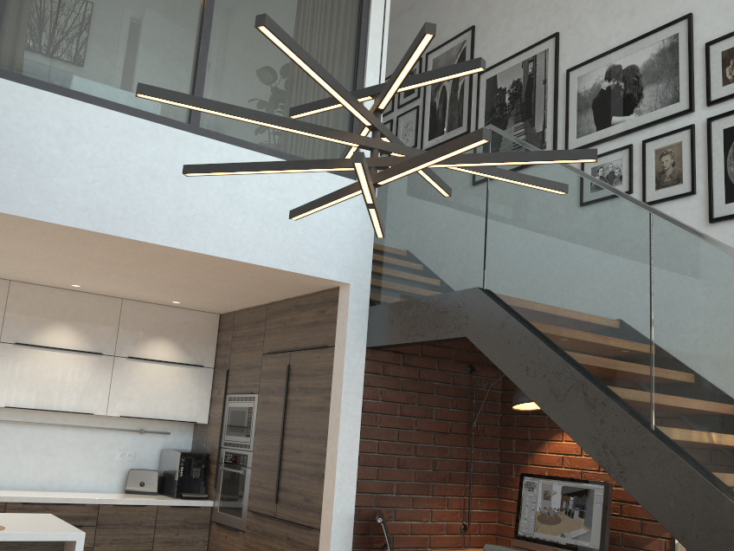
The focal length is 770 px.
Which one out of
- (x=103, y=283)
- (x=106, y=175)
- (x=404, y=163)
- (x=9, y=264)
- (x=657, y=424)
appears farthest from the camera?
(x=103, y=283)

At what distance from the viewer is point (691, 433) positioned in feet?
10.0

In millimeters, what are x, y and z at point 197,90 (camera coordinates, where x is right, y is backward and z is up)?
(-1014, -4576, 1107)

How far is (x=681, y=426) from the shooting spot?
3.09 meters

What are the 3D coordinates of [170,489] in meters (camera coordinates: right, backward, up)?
(-1.60, -6.19, -1.73)

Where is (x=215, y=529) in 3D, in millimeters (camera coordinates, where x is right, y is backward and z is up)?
(-1196, -6005, -1999)

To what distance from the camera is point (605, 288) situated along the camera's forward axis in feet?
11.6

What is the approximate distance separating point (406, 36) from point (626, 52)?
2841 mm

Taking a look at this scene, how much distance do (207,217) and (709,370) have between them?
110 inches

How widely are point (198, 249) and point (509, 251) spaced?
176cm

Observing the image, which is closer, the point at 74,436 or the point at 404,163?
the point at 404,163

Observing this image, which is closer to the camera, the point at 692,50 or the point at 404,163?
the point at 404,163

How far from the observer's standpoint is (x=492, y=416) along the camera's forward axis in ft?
18.1

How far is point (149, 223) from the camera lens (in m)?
4.27

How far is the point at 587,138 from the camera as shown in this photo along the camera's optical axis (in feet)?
17.4

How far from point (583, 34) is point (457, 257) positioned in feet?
7.26

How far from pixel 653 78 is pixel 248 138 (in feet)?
8.52

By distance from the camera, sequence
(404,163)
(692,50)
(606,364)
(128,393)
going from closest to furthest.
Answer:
(404,163), (606,364), (692,50), (128,393)

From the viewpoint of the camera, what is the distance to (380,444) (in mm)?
4944

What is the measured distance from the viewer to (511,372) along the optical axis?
3857mm

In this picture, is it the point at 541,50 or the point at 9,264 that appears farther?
the point at 541,50

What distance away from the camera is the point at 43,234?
13.9 ft

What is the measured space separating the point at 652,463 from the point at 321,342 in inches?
99.0
